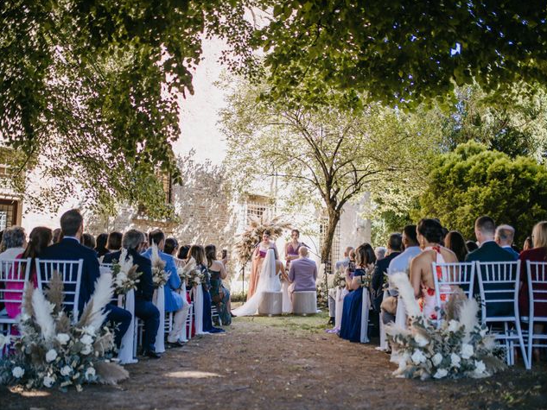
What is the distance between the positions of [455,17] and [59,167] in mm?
9513

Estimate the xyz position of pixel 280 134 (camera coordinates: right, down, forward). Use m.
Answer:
(0.24, -2.48, 20.19)

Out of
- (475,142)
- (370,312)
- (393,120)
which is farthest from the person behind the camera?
(475,142)

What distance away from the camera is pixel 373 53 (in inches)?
353

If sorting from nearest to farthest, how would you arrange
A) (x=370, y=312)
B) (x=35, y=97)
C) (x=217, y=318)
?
1. (x=35, y=97)
2. (x=370, y=312)
3. (x=217, y=318)

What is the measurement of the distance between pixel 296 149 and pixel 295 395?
50.9 ft

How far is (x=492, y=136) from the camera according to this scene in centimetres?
3060

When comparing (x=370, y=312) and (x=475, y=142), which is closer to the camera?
(x=370, y=312)

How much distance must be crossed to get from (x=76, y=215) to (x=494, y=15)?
236 inches

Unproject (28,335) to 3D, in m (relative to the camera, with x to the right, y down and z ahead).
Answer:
(-2.30, 1.23, 5.43)

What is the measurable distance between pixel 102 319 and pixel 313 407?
2.21m

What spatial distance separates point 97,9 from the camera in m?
7.82

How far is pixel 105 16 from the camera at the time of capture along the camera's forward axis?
8004 millimetres

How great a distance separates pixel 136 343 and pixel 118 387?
6.48 feet

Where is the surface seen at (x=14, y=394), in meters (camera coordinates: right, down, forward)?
(-2.33, 1.71, 5.17)

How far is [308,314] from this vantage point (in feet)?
50.0

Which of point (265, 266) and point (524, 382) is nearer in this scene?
point (524, 382)

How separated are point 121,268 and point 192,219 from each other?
47.0 feet

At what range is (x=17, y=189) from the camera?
1272 centimetres

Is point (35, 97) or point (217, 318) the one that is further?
point (217, 318)

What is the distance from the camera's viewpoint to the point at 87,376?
18.1ft

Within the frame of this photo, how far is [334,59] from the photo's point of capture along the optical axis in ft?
31.7

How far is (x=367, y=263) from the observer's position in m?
9.96
